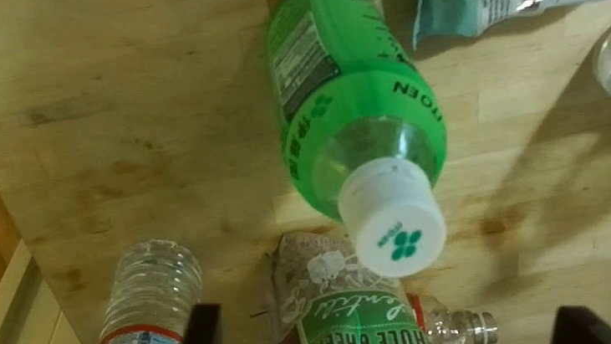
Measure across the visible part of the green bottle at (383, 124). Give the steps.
Actual size ≈ 6.0 cm
Endpoints: (281, 140), (441, 116)
Size in pixels = √((441 - 281)² + (140 - 116)²) = 162 px
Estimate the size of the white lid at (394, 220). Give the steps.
Actual size ≈ 4.0 cm
Endpoints: (369, 161), (416, 272)
Size in pixels = √((416 - 369)² + (272 - 161)²) = 121 px
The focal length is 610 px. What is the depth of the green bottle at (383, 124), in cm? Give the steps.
Distance from the camera = focal length × actual size / size in pixels = 610 × 6.0 / 162 = 22.6 cm
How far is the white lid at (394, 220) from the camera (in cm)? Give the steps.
Distance from the camera = focal length × actual size / size in pixels = 610 × 4.0 / 121 = 20.2 cm
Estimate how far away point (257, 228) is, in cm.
44.3
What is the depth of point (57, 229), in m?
0.432
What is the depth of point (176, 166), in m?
0.409
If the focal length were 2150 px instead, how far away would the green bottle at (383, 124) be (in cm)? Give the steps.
Distance from the camera = focal length × actual size / size in pixels = 2150 × 6.0 / 162 = 79.6 cm
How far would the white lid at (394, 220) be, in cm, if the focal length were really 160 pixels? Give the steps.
Distance from the camera = focal length × actual size / size in pixels = 160 × 4.0 / 121 = 5.3 cm
